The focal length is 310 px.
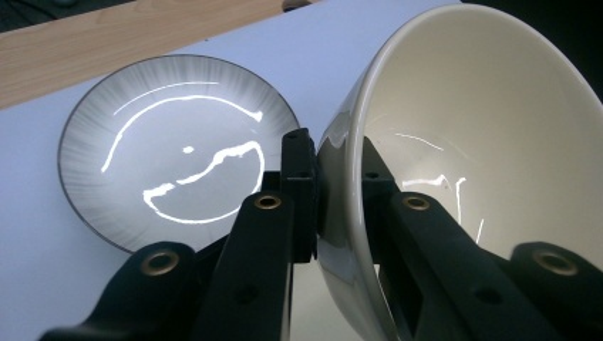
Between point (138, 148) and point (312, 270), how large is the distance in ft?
0.578

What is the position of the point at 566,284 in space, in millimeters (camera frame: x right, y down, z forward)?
(48, 21, 55)

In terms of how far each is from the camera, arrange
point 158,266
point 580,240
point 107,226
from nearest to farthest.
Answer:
point 158,266 < point 580,240 < point 107,226

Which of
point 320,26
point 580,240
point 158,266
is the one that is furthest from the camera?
point 320,26

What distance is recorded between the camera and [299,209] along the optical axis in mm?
81

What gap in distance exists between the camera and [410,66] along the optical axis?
0.127 metres

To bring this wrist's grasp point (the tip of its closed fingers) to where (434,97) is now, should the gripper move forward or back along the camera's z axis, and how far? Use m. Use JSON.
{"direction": "forward", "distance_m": 0.041}

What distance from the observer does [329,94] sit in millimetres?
338

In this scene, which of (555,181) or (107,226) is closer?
(555,181)

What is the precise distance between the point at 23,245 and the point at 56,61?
7.23 inches

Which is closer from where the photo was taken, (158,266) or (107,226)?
(158,266)

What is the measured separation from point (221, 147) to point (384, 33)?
273 millimetres

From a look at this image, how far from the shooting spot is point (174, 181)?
25.5cm

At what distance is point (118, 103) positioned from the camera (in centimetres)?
25.5

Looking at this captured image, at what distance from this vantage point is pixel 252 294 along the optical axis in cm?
5.2

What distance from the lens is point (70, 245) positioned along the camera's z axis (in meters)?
0.221

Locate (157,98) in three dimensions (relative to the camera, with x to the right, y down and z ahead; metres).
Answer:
(-0.127, -0.063, 0.270)

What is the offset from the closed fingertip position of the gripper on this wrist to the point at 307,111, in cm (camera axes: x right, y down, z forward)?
(0.2, -5.7, 21.4)

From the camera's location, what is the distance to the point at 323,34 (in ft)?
1.229

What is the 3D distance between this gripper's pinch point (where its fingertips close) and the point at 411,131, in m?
0.076

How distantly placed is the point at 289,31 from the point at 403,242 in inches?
13.65

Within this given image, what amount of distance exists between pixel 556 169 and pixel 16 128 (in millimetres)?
361

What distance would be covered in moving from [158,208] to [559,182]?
0.252m

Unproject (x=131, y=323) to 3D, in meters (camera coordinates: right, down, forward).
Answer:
(-0.026, 0.023, 0.047)

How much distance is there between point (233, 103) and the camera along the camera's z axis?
288 mm

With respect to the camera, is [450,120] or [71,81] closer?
[450,120]

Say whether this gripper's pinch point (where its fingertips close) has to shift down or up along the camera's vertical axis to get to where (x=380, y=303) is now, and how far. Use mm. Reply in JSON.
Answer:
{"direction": "down", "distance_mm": 35}
